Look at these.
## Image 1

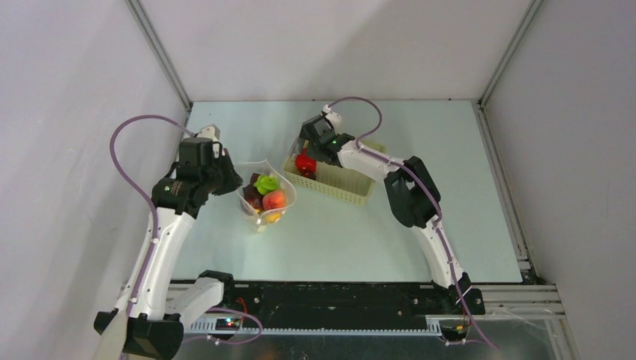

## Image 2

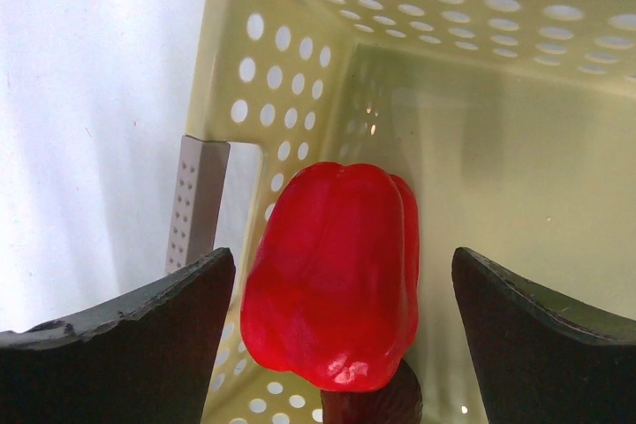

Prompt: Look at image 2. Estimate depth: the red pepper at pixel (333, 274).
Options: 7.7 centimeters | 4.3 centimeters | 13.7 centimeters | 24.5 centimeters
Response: 13.7 centimeters

